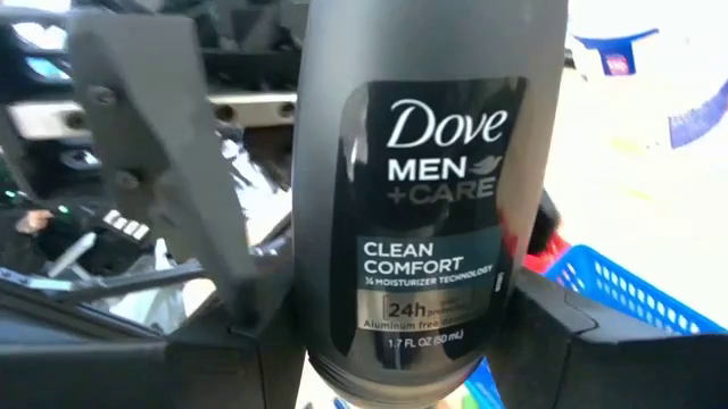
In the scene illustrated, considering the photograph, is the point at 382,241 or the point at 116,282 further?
the point at 116,282

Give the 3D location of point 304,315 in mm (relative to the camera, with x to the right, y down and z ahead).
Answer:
(-12, 24, 80)

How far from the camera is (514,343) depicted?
77mm

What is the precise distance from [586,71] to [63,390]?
0.388 meters

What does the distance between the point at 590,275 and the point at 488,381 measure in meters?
0.127

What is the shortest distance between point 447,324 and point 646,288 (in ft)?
0.907

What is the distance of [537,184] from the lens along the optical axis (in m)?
0.071

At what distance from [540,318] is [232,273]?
0.058 meters

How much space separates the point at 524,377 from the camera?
2.91 inches

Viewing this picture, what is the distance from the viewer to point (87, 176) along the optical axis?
0.122 m

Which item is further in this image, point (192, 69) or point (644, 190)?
point (644, 190)

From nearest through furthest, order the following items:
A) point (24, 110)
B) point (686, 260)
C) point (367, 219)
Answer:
point (367, 219)
point (24, 110)
point (686, 260)

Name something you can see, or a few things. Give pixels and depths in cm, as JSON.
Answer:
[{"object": "grey bottle", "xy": [427, 194], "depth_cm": 6.3}]

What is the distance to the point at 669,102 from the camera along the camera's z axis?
0.308 m

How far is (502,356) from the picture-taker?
83 mm

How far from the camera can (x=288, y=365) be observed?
7.6cm

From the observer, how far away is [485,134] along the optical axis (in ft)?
0.198

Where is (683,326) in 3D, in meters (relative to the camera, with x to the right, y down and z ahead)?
(0.227, 0.087, 0.259)
